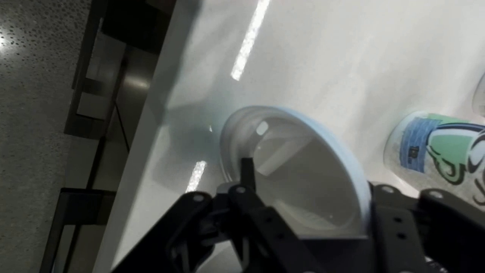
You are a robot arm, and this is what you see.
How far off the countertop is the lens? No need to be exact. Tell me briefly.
It's 0.13 meters up.
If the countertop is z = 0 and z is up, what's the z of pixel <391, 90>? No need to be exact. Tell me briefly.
Its height is 0.00 meters.
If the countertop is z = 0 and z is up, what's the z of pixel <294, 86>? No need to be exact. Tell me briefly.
It's 0.00 meters up.
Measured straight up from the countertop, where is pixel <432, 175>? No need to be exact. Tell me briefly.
Its height is 0.05 meters.
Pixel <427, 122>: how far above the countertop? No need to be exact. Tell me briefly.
Its height is 0.02 meters.
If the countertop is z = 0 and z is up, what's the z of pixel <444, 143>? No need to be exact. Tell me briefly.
Its height is 0.04 meters.
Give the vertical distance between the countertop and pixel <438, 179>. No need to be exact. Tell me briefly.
It's 0.05 meters up.
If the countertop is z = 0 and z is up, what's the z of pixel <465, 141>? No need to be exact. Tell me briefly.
Its height is 0.05 meters.
